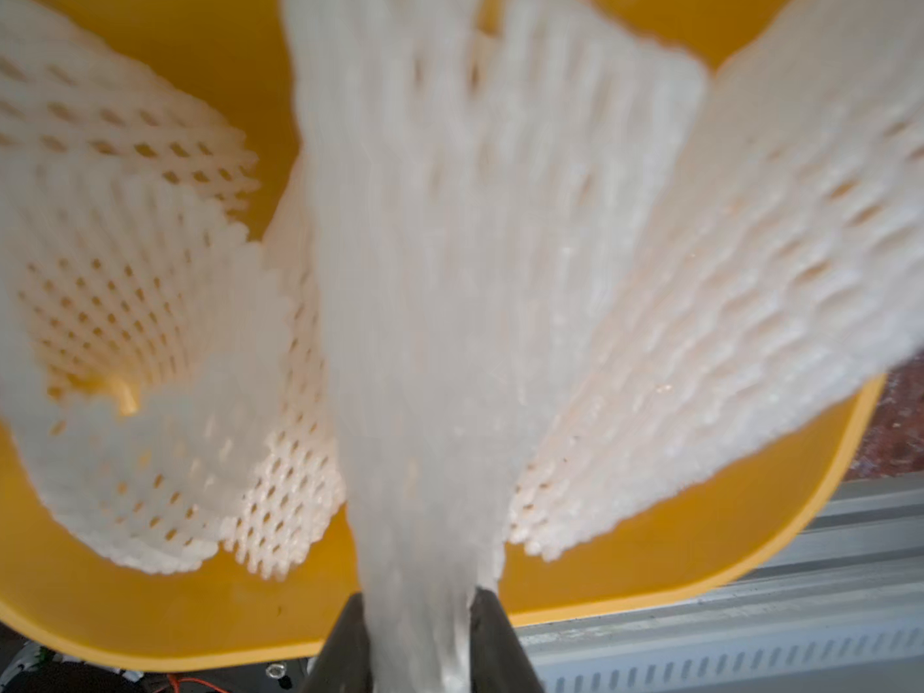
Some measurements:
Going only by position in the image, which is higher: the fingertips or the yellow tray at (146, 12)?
the yellow tray at (146, 12)
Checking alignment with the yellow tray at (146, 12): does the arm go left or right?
left
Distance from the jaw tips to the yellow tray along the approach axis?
4.1 cm
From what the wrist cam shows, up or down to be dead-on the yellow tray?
up
